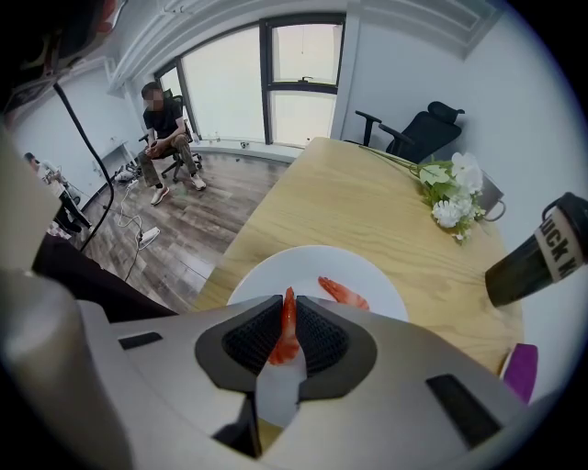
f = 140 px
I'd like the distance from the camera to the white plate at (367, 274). 0.115 m
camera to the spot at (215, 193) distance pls 1.407 m
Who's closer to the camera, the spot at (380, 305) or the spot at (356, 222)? the spot at (380, 305)
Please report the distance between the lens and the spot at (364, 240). 0.154 m
